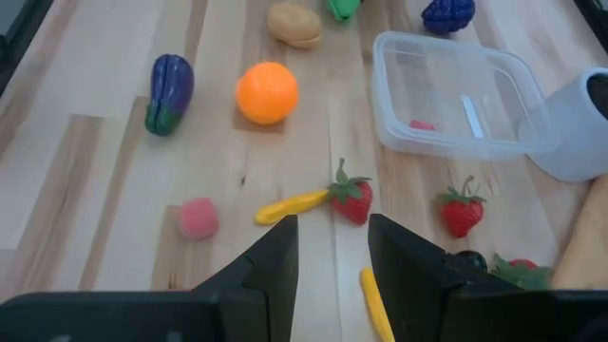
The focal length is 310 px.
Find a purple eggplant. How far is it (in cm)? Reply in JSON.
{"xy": [172, 85], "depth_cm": 25.0}
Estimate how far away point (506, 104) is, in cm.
36.7
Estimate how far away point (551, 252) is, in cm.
28.6
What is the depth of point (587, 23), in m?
0.50
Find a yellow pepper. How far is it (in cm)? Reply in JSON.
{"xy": [300, 203], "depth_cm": 24.8}
